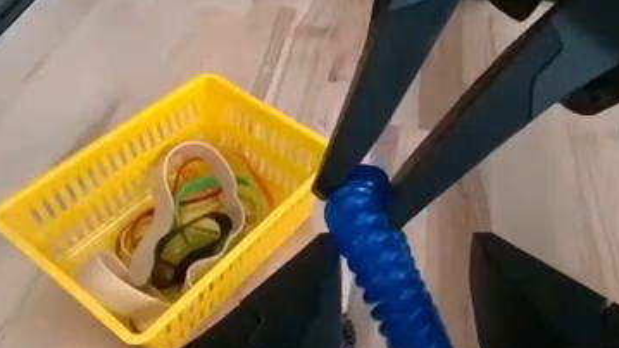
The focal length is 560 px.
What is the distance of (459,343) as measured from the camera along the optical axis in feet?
1.035

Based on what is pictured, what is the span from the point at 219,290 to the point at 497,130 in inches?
9.06

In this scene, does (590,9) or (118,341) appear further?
(118,341)

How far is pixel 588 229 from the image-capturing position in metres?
0.369

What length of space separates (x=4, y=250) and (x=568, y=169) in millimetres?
381

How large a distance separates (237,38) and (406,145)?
0.591ft

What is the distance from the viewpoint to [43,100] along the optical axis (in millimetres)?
430

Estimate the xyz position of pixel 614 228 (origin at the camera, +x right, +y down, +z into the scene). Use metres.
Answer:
(0.212, 0.038, 0.371)

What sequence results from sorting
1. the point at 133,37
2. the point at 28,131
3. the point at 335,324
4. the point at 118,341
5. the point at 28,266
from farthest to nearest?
the point at 133,37
the point at 28,131
the point at 28,266
the point at 118,341
the point at 335,324

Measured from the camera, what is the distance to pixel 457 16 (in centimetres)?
52.7

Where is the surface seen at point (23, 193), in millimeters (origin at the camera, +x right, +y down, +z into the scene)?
(-146, 10, 301)

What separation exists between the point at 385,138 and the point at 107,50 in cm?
23.8

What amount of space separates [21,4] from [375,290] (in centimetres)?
51.6

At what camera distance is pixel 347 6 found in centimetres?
52.7

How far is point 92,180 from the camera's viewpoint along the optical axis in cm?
33.2

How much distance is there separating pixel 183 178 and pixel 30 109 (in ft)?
0.458

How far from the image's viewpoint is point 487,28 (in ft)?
1.694

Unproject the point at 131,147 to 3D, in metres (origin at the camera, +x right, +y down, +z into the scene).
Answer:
(-0.104, -0.016, 0.344)

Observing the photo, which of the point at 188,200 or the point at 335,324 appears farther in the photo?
the point at 188,200

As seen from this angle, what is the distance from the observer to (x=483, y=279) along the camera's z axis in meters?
0.093

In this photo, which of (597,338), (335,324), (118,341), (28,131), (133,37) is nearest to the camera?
(597,338)

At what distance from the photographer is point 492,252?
0.303 feet

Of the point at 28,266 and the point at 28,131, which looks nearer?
the point at 28,266
